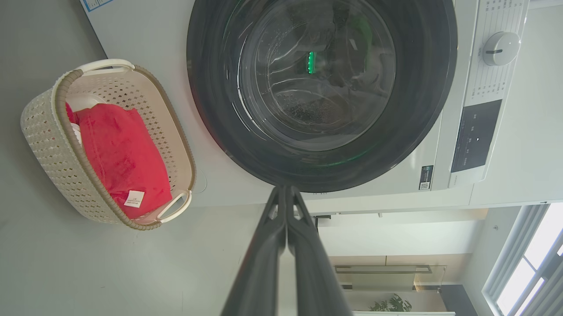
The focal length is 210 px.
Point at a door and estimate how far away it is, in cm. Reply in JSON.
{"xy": [321, 92], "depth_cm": 46.6}
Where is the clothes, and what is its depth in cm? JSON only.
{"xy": [118, 149], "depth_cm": 34.2}
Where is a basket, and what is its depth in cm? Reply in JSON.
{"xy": [48, 132], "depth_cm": 26.7}
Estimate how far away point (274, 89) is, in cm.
47.2
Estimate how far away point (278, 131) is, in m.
0.50
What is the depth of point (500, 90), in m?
0.38
